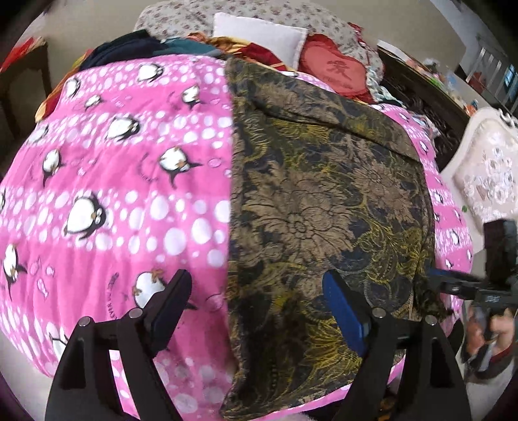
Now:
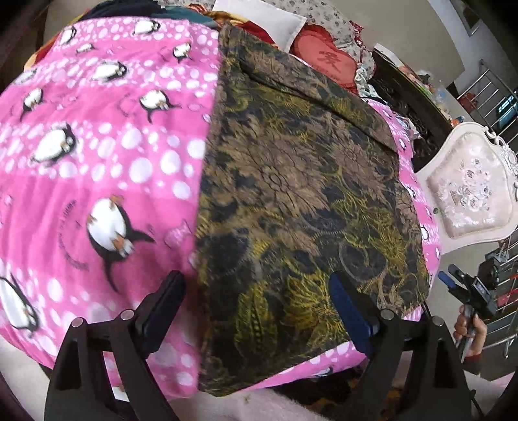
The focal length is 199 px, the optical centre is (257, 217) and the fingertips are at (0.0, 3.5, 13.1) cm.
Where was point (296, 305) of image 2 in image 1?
[316, 347]
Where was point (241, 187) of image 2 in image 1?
[267, 243]
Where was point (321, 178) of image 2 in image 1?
[347, 213]
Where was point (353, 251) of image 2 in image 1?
[376, 287]
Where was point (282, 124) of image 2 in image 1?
[303, 160]
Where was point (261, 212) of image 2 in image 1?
[286, 266]
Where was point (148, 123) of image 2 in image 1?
[172, 189]
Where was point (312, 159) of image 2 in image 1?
[336, 193]
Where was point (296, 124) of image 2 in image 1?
[317, 157]
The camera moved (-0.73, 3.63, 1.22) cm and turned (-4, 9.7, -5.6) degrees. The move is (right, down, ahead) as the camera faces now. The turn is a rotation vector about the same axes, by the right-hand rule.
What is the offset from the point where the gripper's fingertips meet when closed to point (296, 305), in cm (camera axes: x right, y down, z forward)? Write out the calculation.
Same point in image 1: (316, 347)
Lens distortion: too large to triangulate
Depth by eye: about 14.6 cm
Right of the camera: about 3.1 cm
Down from the camera: about 7.1 cm
From the fingertips = (right, down, depth) - fingertips = (3.1, 7.1, 14.6) - (0.0, 3.5, 13.1) = (3.1, 3.6, 1.5) cm
Would closing now pinch that exact spot? no
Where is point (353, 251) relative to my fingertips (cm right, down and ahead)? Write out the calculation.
Same point in image 1: (376, 287)
Lens distortion: too large to triangulate
Depth by eye: about 20.6 cm
Right of the camera: about 10.9 cm
Down from the camera: about 3.9 cm
From the fingertips = (right, down, depth) - fingertips = (10.9, 3.9, 20.6) - (0.0, 3.5, 13.1) = (10.9, 0.4, 7.5) cm
Would closing now pinch that exact spot? no
